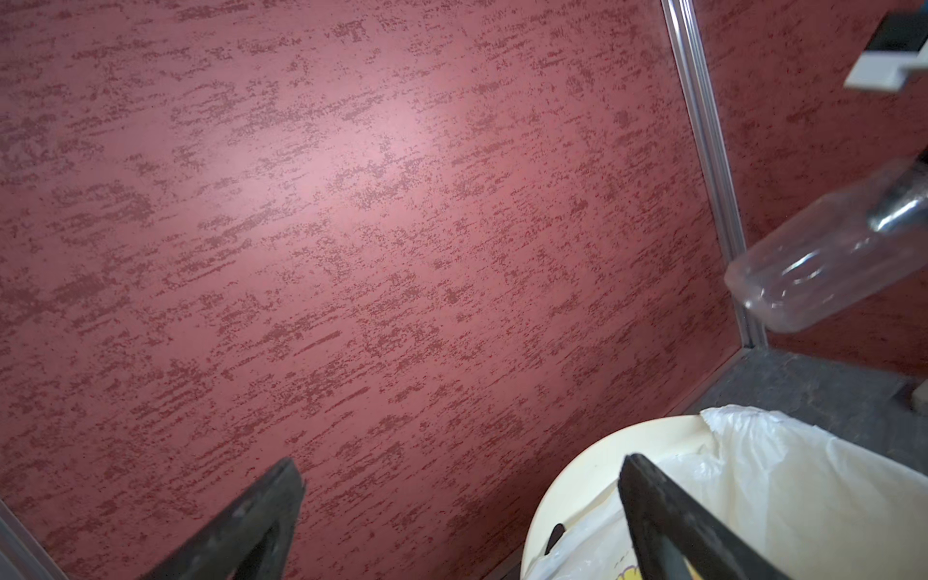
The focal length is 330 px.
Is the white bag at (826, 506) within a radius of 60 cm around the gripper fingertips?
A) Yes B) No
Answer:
A) Yes
